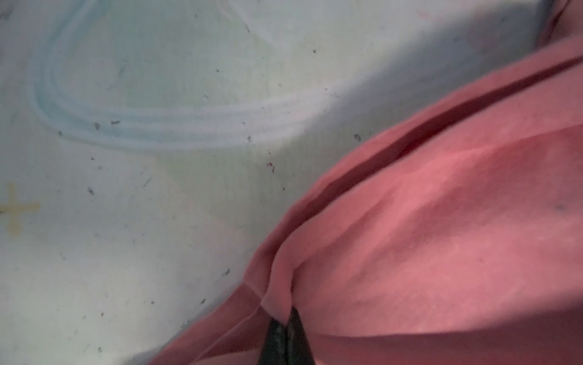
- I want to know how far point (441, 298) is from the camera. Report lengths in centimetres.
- 7.5 cm
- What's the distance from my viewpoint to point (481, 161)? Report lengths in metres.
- 0.072 m
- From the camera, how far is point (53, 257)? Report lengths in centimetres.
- 10.0 cm
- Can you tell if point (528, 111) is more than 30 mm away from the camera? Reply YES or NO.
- YES
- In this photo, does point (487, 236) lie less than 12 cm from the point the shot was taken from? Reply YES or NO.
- YES
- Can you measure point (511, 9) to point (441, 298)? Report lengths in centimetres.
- 12.4 cm
